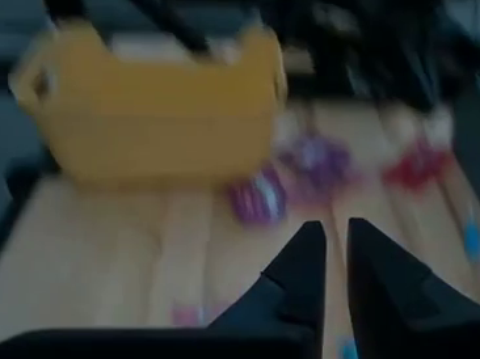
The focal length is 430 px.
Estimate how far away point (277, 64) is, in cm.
49.6
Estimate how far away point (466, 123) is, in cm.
53.0
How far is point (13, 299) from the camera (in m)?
0.369
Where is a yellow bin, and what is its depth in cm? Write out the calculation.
Pixel: (147, 122)
Opposite edges: (18, 102), (280, 108)
Size in pixels = √((280 − 18)² + (108 − 102)²) = 262 px
Real size ≈ 24.9 cm
Depth = focal length × real size ÷ size in pixels = 430 × 24.9 ÷ 262 = 40.9 cm
